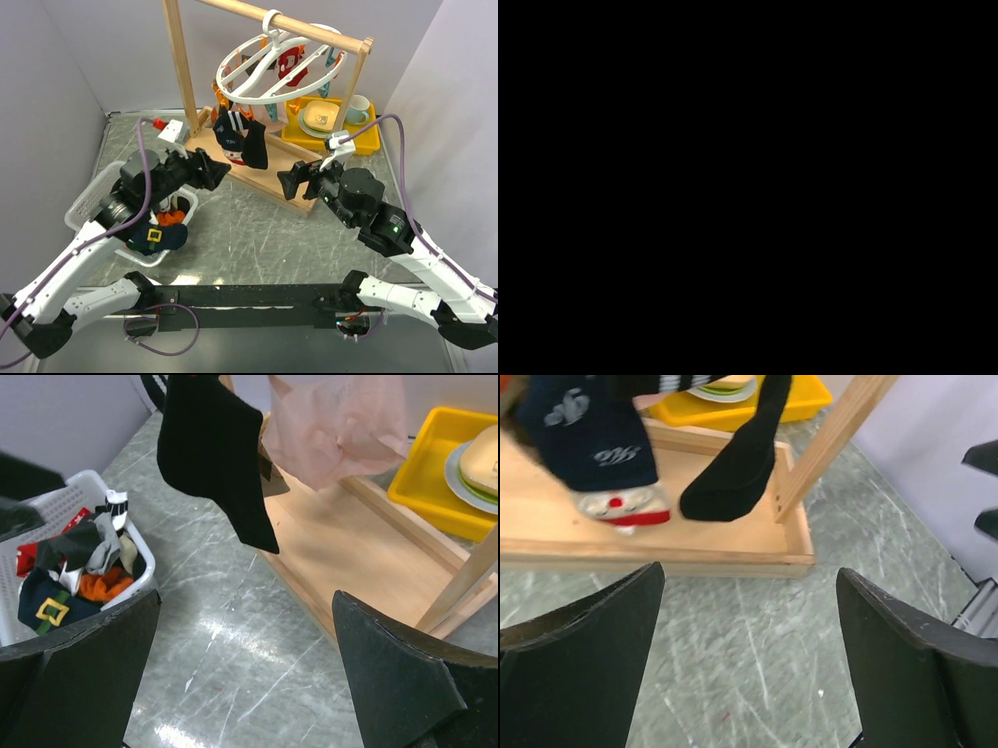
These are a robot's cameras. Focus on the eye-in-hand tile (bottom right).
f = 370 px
The black sock at column 736, row 471 is positioned to the gripper's left.
The navy sock at column 591, row 425 sits 159 millimetres from the gripper's fingertips.
Along the tool axis, the wooden rack at column 558, row 542 sits beyond the tool tip by 174 millimetres.
The forward distance from the fingertips along the gripper's axis to the black sock at column 736, row 471 is 100 millimetres.
To reach the wooden rack at column 558, row 542, the hand has to go left.
